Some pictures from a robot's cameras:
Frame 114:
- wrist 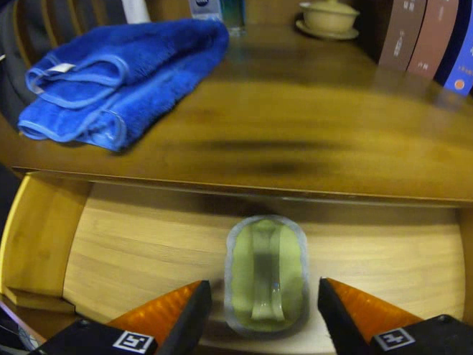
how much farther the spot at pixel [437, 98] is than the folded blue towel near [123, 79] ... 1.0 in
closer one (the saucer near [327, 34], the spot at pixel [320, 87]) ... The spot at pixel [320, 87]
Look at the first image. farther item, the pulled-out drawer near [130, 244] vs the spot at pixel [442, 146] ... The pulled-out drawer near [130, 244]
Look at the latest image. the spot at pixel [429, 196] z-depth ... 4.1 in
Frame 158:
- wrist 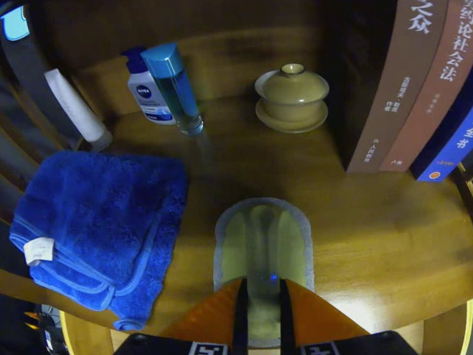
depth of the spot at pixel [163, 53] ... 7.5 in
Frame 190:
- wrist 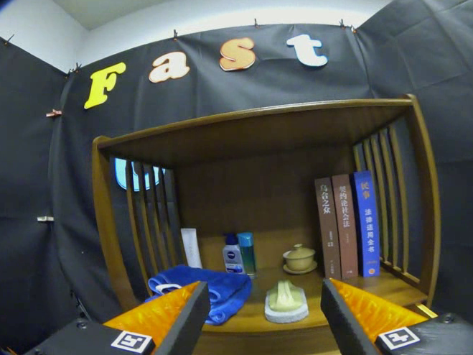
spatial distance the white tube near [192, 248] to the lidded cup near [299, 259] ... 11.1 in
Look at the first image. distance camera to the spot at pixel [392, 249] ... 7.6 in
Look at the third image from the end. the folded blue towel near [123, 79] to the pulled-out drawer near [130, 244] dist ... 7.7 in
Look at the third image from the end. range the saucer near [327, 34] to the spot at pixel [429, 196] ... 10.3 in
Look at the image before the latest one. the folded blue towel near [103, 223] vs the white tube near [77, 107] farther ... The white tube
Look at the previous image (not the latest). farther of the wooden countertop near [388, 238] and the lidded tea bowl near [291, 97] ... The lidded tea bowl
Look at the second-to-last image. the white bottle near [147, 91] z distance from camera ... 10.2 in
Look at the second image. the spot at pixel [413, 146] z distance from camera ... 7.0 in
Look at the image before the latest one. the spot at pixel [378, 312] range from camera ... 5.6 in
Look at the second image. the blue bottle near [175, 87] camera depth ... 9.1 in
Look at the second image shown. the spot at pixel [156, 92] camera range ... 10.2 in
